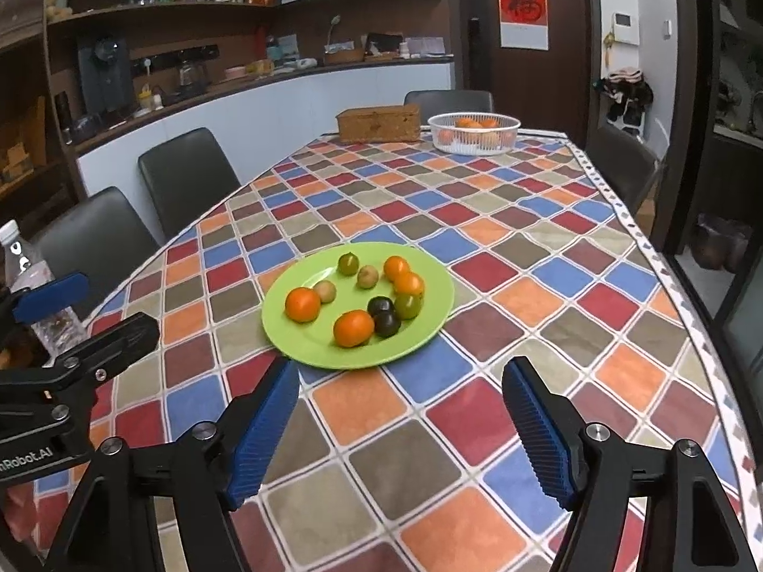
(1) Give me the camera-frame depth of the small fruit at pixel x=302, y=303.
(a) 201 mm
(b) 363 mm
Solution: (b)
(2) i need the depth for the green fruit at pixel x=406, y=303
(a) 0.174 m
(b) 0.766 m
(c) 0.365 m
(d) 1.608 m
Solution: (c)
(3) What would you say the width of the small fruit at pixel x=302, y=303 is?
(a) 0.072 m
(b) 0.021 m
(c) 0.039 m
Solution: (c)
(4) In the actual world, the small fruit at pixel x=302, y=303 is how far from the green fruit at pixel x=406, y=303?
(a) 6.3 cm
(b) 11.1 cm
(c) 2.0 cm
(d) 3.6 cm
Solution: (b)
